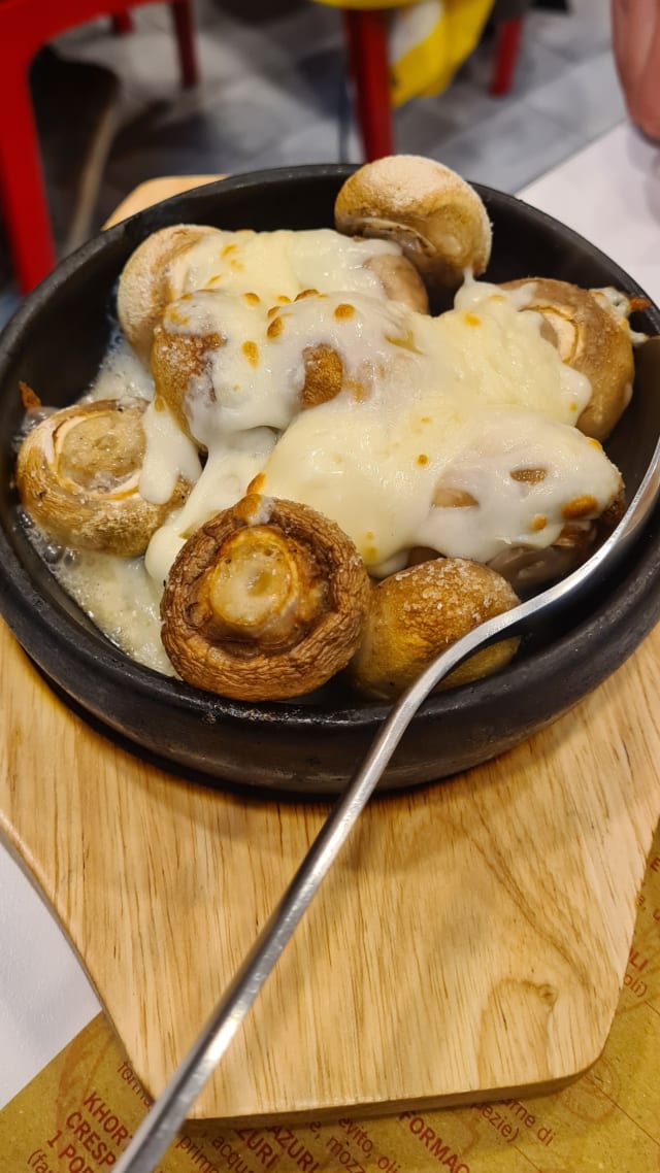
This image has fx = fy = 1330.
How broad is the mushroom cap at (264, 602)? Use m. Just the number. 0.043
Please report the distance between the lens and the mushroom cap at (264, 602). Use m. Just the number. 0.262
